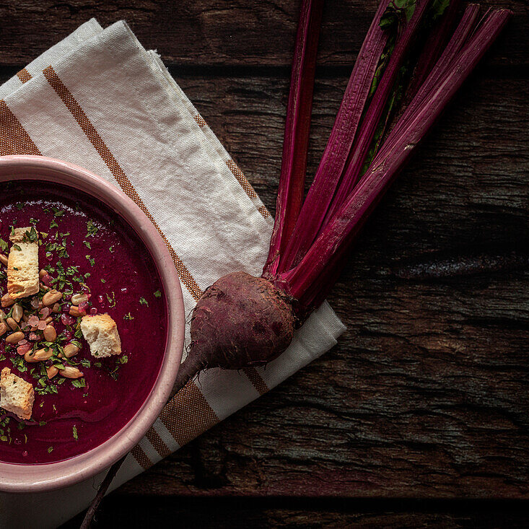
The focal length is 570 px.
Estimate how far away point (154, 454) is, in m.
0.297
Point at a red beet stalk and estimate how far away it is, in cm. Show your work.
Position in the image: (391, 159)
Edges: (293, 295), (501, 9)
Size in the image = sqrt((501 - 293)^2 + (295 - 9)^2) = 354 px
True size: about 17.6 cm
Depth = focal length * true size / size in the image = 570 * 17.6 / 354 = 28.3 cm
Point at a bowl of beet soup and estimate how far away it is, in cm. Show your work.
Position in the image: (20, 322)
Edges: (9, 158), (32, 489)
Size in the image = sqrt((32 - 9)^2 + (489 - 158)^2) = 332 px
True size: about 14.9 cm
Depth = focal length * true size / size in the image = 570 * 14.9 / 332 = 25.6 cm
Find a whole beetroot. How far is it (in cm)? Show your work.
Position in the image: (237, 325)
Edges: (171, 394), (282, 292)
Size in the image = sqrt((282 - 171)^2 + (394 - 292)^2) = 151 px
True size: about 7.3 cm
Depth = focal length * true size / size in the image = 570 * 7.3 / 151 = 27.6 cm
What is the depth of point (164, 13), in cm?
30.9
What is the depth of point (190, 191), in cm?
29.9
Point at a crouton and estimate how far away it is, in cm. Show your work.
Position in the image: (22, 263)
Edges: (21, 297), (24, 228)
Size in the image = sqrt((24 - 21)^2 + (297 - 228)^2) = 69 px
True size: about 3.0 cm
Depth = focal length * true size / size in the image = 570 * 3.0 / 69 = 24.8 cm
